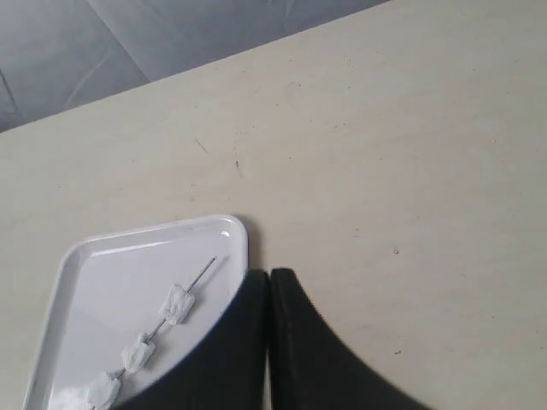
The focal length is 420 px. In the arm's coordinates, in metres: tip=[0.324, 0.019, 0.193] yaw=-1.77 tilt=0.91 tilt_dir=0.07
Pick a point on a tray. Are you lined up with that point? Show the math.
Tray: pixel (116, 277)
Spot straight below the gripper: (361, 375)
Offset right in the image ≈ -0.222 m
Offset up in the image ≈ 0.091 m
Image right, in the arm's axes = (cos(yaw), sin(yaw)) = (cos(-1.77), sin(-1.77)) = (-0.198, -0.980)
Image up, in the arm's axes = (-sin(yaw), cos(yaw)) = (0.980, -0.198)
Move = offset right × image right + offset up × image up = -0.222 × (-0.198, -0.980) + 0.091 × (0.980, -0.198) = (0.133, 0.200) m
Goal = tip + move = (0.324, 0.019) + (0.133, 0.200) = (0.457, 0.219) m
Distance to move = √(0.133² + 0.200²) = 0.240 m
Lined up (within 0.02 m)? 0.240 ≥ 0.02, so no
